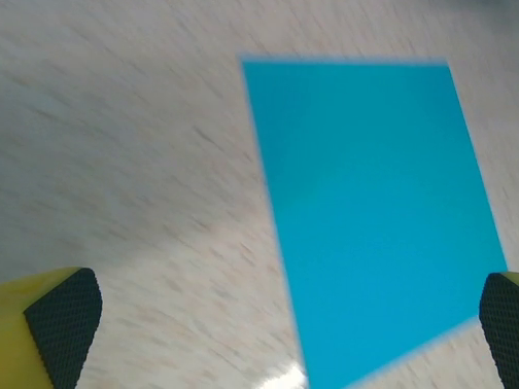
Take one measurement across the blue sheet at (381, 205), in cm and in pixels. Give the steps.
True span: about 18.4 cm
Edge pixels: (351, 64), (412, 349)
Span in pixels = sqrt((412 - 351)^2 + (349 - 64)^2) = 291 px
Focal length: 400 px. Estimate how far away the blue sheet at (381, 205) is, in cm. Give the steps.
Distance = focal length * true span / span in pixels = 400 * 18.4 / 291 = 25.3 cm
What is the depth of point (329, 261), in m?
0.226
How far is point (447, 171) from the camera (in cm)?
29.5
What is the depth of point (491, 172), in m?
0.322
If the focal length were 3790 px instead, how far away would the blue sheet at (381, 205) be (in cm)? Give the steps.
Distance = focal length * true span / span in pixels = 3790 * 18.4 / 291 = 239.6 cm
